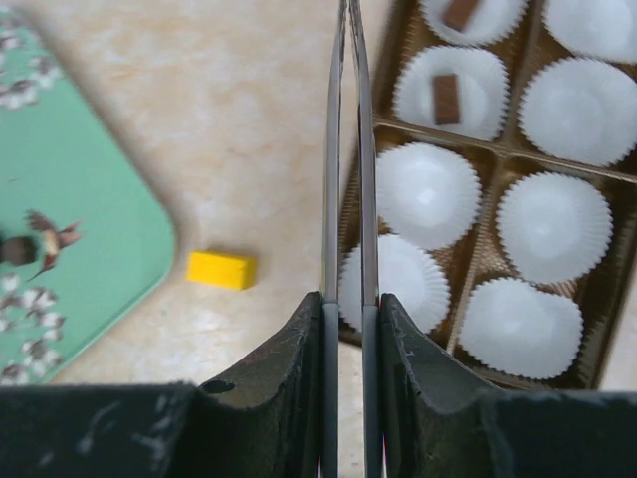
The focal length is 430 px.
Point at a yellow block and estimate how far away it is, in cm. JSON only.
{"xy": [215, 269], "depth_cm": 35.1}
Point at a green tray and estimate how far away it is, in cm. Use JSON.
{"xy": [27, 136], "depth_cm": 39.9}
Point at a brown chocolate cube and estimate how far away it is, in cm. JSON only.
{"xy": [446, 94], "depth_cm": 32.9}
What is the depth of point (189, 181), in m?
0.38
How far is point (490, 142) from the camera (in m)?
0.29
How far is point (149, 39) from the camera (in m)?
0.38
